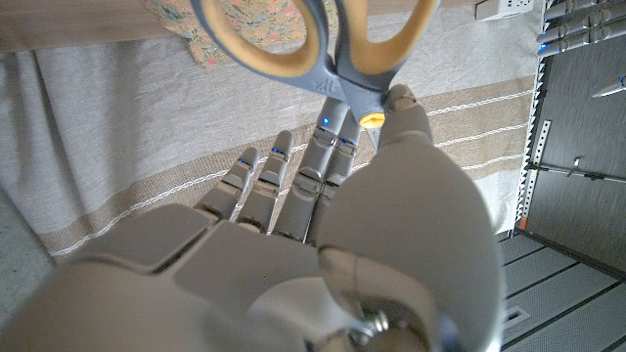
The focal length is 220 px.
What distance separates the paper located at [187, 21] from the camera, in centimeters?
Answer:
32.1 centimeters
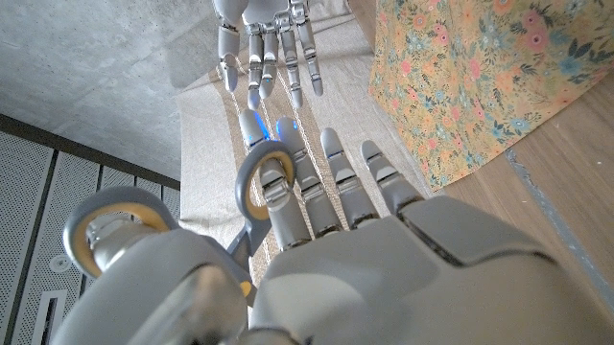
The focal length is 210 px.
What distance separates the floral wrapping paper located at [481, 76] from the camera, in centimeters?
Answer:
25.0 centimeters
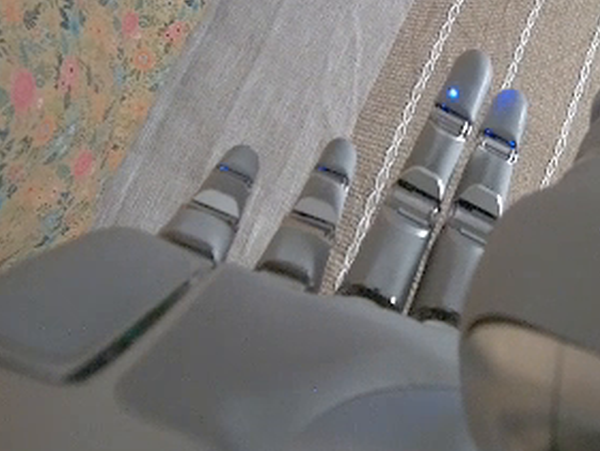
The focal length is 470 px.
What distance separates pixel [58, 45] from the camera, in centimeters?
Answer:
34.4 centimeters
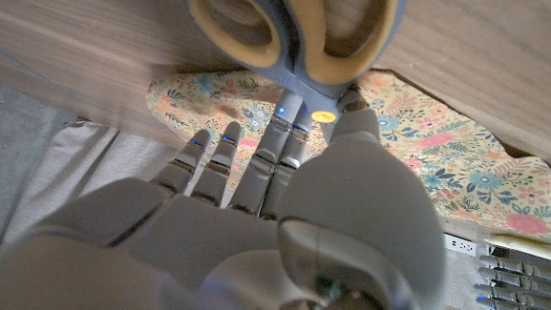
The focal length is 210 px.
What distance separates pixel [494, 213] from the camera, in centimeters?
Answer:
19.8 centimeters
